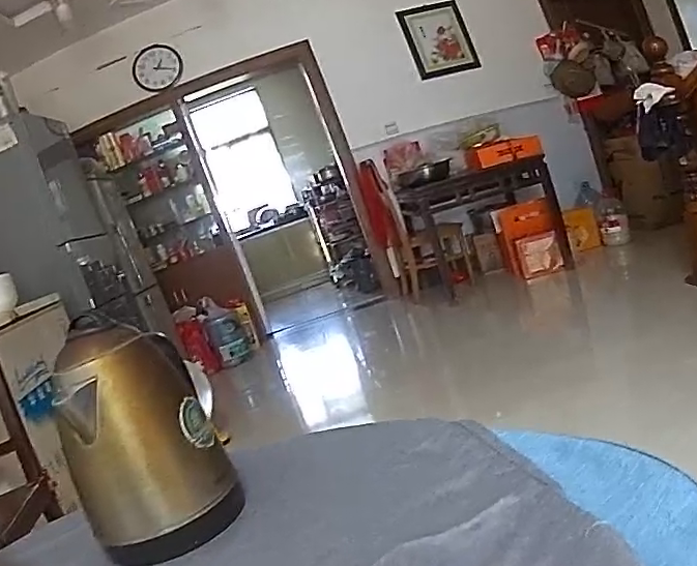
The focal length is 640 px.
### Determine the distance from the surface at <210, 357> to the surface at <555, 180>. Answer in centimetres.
273.8 cm.

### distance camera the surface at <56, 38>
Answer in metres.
3.853 m.

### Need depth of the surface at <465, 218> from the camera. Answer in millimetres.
4273 mm.

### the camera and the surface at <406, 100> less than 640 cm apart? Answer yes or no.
Yes.

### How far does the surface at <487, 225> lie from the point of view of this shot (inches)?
167.9 in.

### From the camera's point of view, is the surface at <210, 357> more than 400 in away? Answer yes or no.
No.

